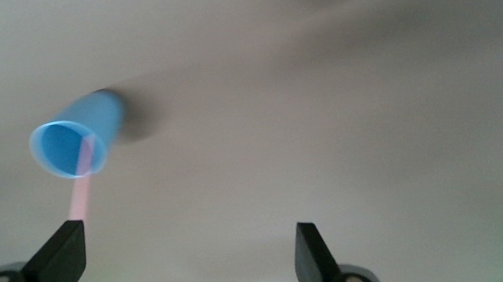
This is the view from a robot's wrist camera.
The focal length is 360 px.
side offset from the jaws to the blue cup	Left: 135 millimetres
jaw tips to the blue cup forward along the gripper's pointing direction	257 millimetres
